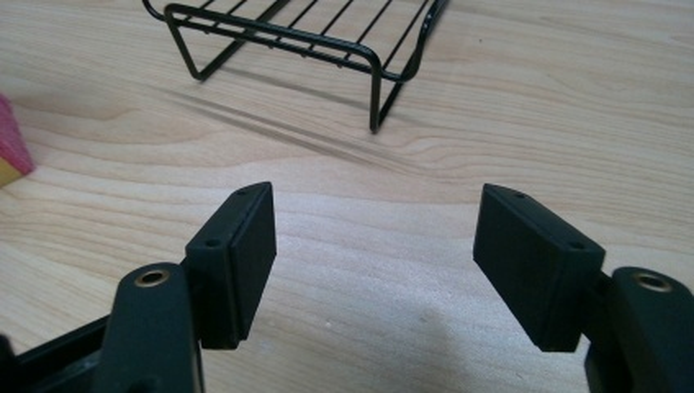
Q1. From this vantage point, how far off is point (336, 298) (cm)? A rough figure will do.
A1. Looks like 13cm.

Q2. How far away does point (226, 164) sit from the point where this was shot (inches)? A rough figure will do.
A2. 7in, roughly.

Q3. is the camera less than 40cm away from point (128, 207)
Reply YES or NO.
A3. YES.

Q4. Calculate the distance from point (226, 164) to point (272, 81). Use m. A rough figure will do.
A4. roughly 0.06m

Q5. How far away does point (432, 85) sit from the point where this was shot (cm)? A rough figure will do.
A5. Looks like 20cm.

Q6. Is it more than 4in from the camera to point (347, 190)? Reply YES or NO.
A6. YES.

